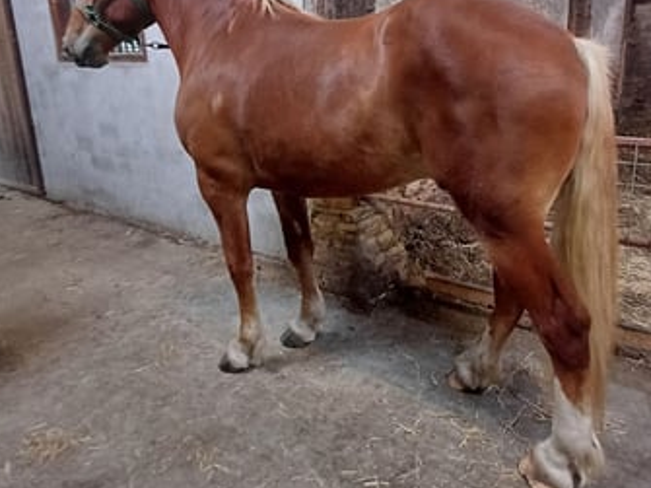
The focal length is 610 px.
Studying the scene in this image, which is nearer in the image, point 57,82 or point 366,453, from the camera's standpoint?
point 366,453

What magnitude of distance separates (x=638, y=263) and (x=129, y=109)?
3336 mm

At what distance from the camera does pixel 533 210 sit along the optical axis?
1574 mm

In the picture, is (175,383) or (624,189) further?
(624,189)

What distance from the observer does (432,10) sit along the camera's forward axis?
63.2 inches

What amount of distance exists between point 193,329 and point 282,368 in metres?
0.57

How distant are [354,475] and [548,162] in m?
1.03

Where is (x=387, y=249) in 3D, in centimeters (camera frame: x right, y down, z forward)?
(32, 1, 295)

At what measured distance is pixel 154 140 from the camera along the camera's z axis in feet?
13.3

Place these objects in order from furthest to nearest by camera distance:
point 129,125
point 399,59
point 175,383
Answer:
1. point 129,125
2. point 175,383
3. point 399,59

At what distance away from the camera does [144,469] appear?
191 centimetres

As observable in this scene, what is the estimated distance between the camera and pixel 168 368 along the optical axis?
247 cm

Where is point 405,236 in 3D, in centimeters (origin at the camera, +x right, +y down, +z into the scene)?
(42, -6, 307)

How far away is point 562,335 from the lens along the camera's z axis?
63.4 inches

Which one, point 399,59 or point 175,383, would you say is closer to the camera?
point 399,59

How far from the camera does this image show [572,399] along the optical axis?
1.66 meters

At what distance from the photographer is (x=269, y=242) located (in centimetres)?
343

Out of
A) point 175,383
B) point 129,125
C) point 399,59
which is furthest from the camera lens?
point 129,125

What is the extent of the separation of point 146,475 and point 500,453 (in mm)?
1025

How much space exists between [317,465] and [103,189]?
337 centimetres

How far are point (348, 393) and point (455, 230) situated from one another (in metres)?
1.65

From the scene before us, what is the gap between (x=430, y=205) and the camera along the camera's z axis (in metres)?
2.67

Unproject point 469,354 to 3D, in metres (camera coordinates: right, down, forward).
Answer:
(0.51, 0.37, 2.16)
